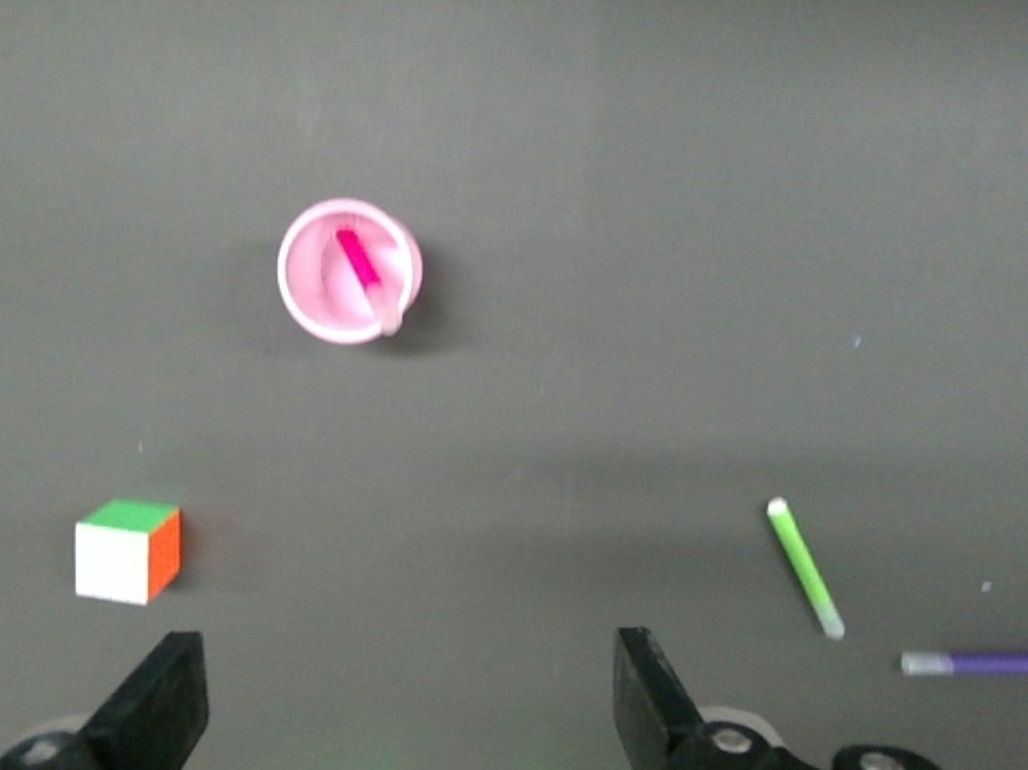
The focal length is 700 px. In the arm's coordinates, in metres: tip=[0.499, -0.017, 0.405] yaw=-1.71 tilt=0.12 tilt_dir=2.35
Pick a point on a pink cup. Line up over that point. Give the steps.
Pink cup: at (320, 287)
Spot straight below the gripper: (481, 395)
Offset right in the picture ≈ -0.120 m
Offset up in the picture ≈ 0.089 m
Picture right, in the arm's axes = (cos(yaw), sin(yaw)) = (cos(-1.71), sin(-1.71)) = (-0.139, -0.990)
Picture up, in the arm's axes = (-sin(yaw), cos(yaw)) = (0.990, -0.139)
Move = offset right · picture right + offset up · picture up = -0.120 · (-0.139, -0.990) + 0.089 · (0.990, -0.139) = (0.105, 0.106) m
New position = tip + move = (0.499, -0.017) + (0.105, 0.106) = (0.604, 0.089) m
Length of the move = √(0.105² + 0.106²) = 0.149 m
Lined up already (within 0.02 m)? 0.149 ≥ 0.02, so no
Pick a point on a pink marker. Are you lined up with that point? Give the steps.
Pink marker: at (385, 305)
Spot straight below the gripper: (481, 395)
Offset right in the picture ≈ -0.061 m
Offset up in the picture ≈ 0.076 m
Picture right, in the arm's axes = (cos(yaw), sin(yaw)) = (cos(-1.71), sin(-1.71)) = (-0.139, -0.990)
Picture up, in the arm's axes = (-sin(yaw), cos(yaw)) = (0.990, -0.139)
Move = offset right · picture right + offset up · picture up = -0.061 · (-0.139, -0.990) + 0.076 · (0.990, -0.139) = (0.084, 0.050) m
New position = tip + move = (0.499, -0.017) + (0.084, 0.050) = (0.583, 0.033) m
Length of the move = √(0.084² + 0.050²) = 0.098 m
Lined up (within 0.02 m)? 0.098 ≥ 0.02, so no
